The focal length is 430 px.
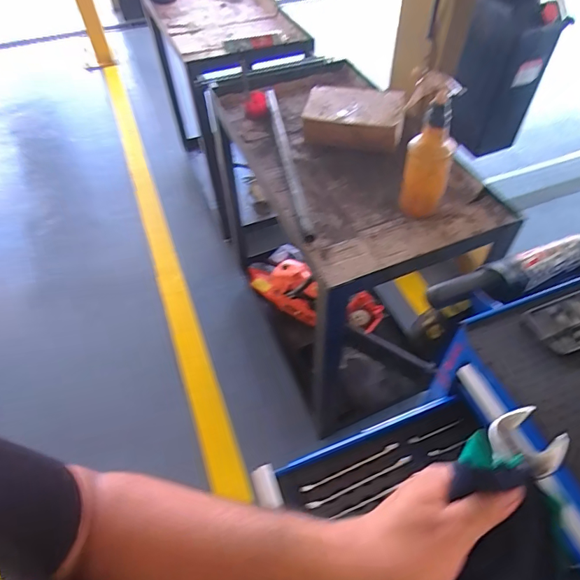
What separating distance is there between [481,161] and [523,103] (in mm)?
1449

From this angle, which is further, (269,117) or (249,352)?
(249,352)

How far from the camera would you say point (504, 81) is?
112.9 centimetres

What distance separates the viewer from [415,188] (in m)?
0.877

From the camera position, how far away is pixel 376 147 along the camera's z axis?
1.080 metres

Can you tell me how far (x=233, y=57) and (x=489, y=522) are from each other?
1498 millimetres

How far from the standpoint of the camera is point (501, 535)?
28.6cm

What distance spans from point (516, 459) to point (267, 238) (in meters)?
1.726

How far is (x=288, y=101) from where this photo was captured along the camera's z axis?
4.170 ft

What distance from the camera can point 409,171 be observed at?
2.870 ft

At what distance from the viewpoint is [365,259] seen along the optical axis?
86.9 centimetres

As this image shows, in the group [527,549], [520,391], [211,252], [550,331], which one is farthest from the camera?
[211,252]

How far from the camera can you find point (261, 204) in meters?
2.190

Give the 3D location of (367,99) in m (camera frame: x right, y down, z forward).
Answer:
(0.203, -0.498, 1.105)

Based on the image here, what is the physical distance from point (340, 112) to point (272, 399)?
1093 mm

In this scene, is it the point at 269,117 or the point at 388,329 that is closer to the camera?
the point at 269,117

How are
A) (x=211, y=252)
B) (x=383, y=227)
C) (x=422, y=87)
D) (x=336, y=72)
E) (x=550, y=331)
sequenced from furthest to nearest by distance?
1. (x=211, y=252)
2. (x=336, y=72)
3. (x=383, y=227)
4. (x=422, y=87)
5. (x=550, y=331)

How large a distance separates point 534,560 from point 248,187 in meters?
2.018

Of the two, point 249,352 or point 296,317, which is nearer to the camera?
point 296,317

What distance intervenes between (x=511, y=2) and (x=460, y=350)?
97.5 centimetres

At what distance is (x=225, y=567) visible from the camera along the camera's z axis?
313 mm

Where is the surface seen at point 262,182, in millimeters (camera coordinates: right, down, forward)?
(-70, -272, 1077)

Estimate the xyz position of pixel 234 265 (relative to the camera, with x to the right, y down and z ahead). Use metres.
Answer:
(-0.254, -0.115, 1.988)
